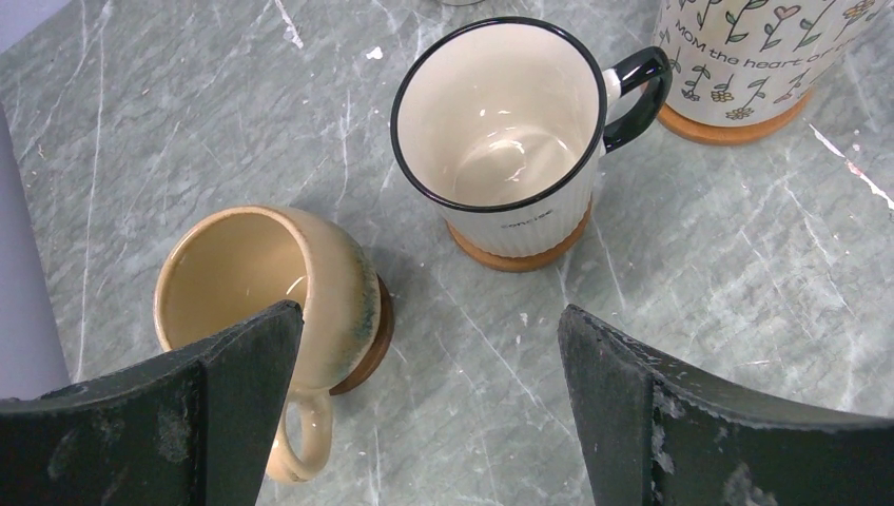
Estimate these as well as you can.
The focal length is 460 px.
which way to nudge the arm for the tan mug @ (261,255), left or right left
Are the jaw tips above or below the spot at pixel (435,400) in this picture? above
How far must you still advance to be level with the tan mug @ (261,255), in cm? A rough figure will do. 8cm
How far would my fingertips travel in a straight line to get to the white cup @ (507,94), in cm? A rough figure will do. 13cm
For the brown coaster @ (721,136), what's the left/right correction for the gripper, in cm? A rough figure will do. 16cm to the right
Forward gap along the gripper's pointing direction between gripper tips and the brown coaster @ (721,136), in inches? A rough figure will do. 5in
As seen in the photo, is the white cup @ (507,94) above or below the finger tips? above
